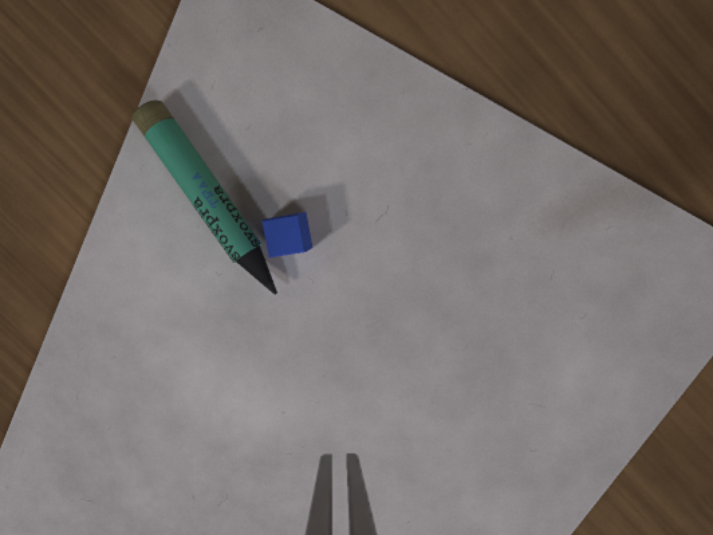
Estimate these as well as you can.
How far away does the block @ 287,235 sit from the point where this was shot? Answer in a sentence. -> Relative to the camera, the block @ 287,235 sits at a depth of 24.4 centimetres.
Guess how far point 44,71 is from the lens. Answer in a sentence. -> Relative to the camera, point 44,71 sits at a depth of 26.6 centimetres.
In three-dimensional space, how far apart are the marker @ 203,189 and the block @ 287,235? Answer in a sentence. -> The real-world distance between the marker @ 203,189 and the block @ 287,235 is approximately 4.8 centimetres.
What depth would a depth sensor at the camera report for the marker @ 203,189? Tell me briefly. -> The marker @ 203,189 lies at roughly 24.7 centimetres from the camera.
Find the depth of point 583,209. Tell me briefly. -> The camera's distance to point 583,209 comes out to 24.6 centimetres.
